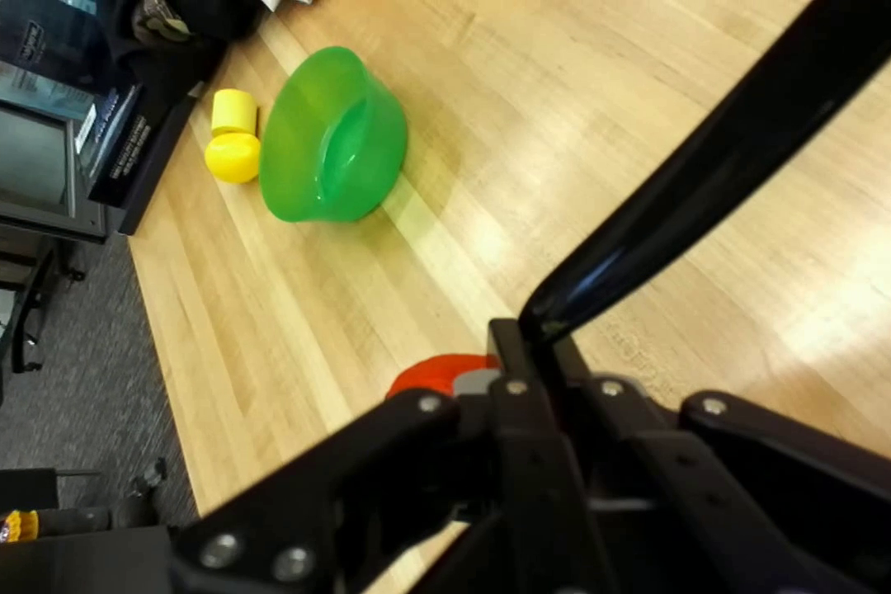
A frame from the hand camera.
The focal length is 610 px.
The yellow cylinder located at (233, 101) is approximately 3.7 cm in width.
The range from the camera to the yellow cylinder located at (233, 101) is 53.0 cm.
